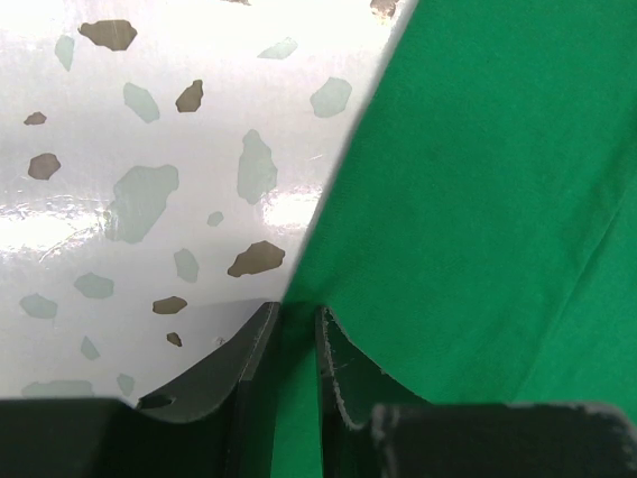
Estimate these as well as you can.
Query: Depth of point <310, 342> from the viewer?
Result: about 15.8 cm
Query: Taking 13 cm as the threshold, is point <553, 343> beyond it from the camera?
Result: yep
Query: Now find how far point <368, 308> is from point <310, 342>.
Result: about 2.5 cm
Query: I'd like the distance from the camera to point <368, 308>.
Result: about 16.1 cm
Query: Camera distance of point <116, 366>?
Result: about 14.1 cm
